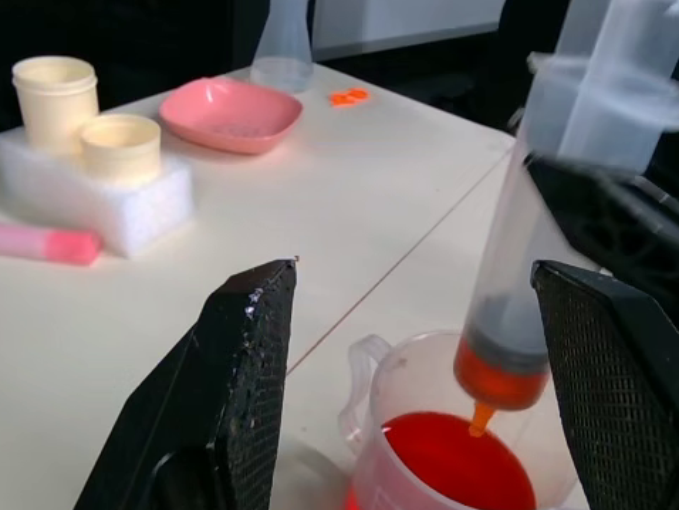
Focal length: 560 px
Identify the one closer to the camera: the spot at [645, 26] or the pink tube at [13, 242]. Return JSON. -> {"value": "spot at [645, 26]"}
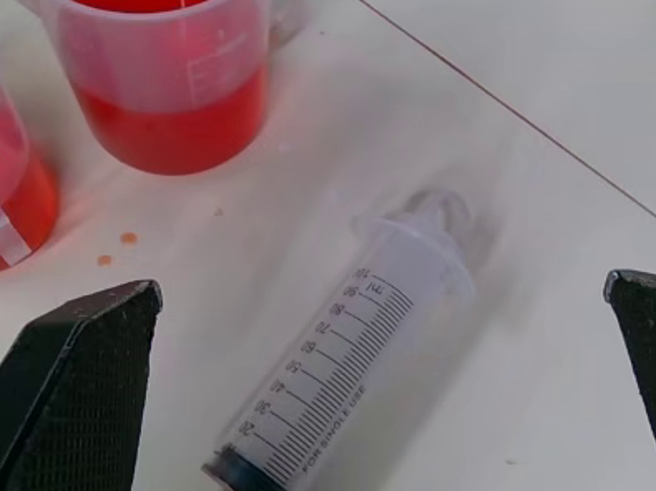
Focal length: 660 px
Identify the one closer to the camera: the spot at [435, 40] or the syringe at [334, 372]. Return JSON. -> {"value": "syringe at [334, 372]"}
